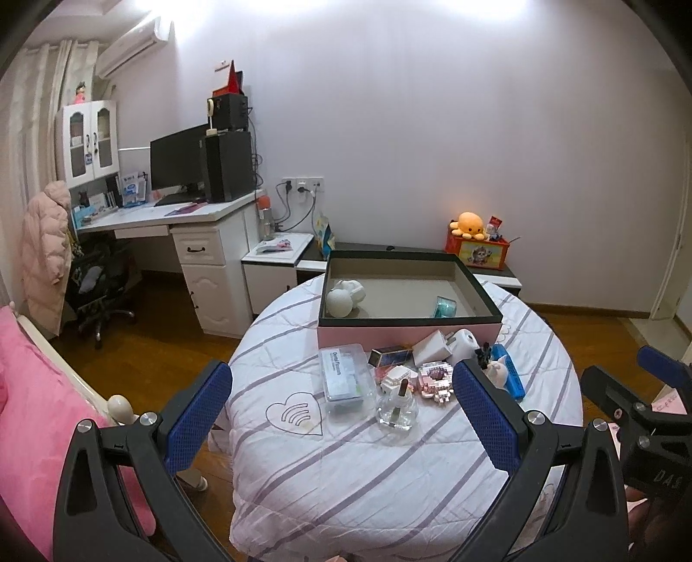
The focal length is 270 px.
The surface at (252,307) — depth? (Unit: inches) Approximately 57.9in
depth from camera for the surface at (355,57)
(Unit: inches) Approximately 41.5in
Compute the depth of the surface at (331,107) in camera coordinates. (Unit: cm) Approximately 122.3cm
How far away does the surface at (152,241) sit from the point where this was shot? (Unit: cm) Approximately 186.1cm
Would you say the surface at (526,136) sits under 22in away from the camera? Nope
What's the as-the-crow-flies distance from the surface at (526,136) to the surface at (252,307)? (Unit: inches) Approximately 74.9in
